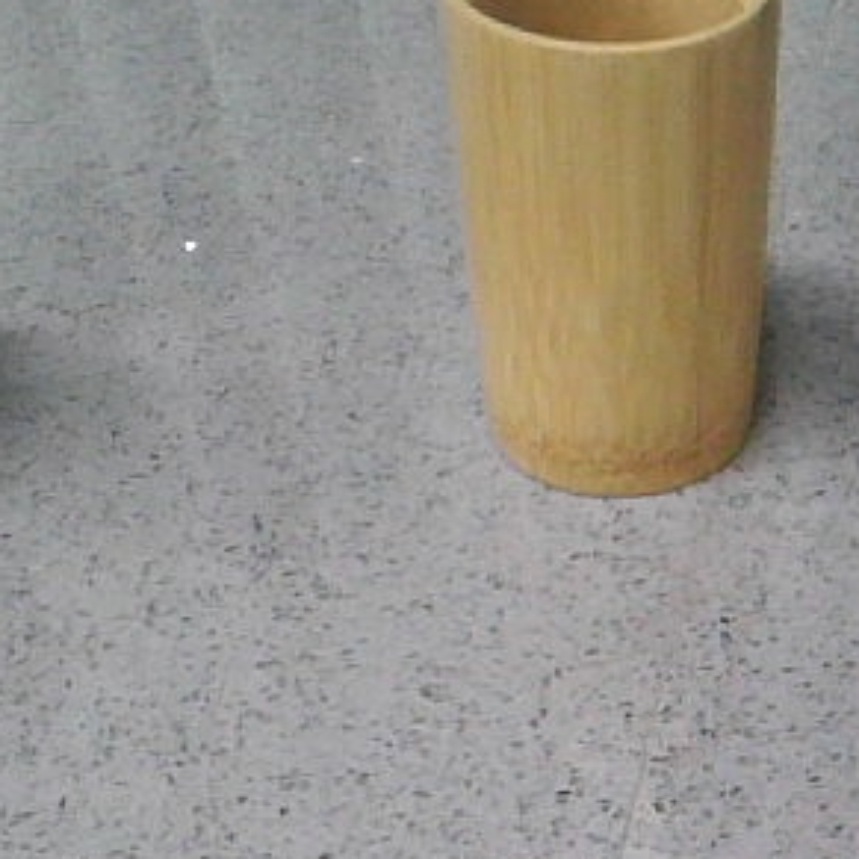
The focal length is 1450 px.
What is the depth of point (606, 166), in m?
0.325
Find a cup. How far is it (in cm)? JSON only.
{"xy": [612, 48], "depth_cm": 30.5}
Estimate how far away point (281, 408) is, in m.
0.427
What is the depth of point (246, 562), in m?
0.383
